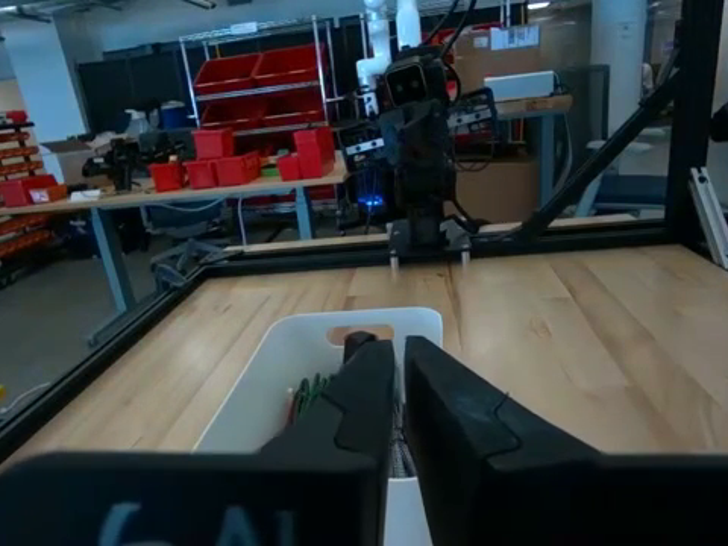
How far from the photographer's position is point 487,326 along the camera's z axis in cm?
55.8

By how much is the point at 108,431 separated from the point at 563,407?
40.7 centimetres

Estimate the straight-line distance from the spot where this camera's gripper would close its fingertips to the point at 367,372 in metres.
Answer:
0.027

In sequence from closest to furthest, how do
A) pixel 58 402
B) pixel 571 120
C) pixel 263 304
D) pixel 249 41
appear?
pixel 58 402 < pixel 263 304 < pixel 571 120 < pixel 249 41

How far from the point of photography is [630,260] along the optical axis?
27.37 inches

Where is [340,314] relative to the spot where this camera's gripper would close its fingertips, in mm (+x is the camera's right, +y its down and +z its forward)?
(-30, 16, 321)

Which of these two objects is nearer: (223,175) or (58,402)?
(58,402)

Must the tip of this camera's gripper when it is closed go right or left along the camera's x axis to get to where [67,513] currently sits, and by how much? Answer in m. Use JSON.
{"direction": "left", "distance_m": 0.030}

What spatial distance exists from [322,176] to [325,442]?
89.57 inches

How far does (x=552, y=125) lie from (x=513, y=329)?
83.03 inches

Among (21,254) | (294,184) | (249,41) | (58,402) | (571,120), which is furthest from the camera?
(249,41)

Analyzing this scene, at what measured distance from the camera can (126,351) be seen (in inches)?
23.99

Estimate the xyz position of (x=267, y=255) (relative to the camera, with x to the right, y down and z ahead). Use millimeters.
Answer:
(-176, -32, 898)

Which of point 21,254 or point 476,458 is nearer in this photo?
point 476,458

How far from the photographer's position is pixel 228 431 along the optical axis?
30.7 centimetres

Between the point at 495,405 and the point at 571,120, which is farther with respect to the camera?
the point at 571,120

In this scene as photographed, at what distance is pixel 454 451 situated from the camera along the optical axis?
72 mm

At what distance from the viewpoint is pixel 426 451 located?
0.281 ft

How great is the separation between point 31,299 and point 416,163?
3.910 m

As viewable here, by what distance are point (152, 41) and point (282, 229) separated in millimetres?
2619

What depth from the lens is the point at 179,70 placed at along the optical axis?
4601 millimetres

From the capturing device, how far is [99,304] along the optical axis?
3303mm

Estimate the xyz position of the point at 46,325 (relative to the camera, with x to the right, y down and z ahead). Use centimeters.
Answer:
(-199.9, 32.9, 304.8)

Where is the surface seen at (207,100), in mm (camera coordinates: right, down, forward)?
(-1306, -1431, 4073)

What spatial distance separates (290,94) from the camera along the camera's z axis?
12.848 ft

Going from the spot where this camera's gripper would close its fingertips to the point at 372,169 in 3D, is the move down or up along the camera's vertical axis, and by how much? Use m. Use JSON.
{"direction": "up", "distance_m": 0.148}

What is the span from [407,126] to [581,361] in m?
0.321
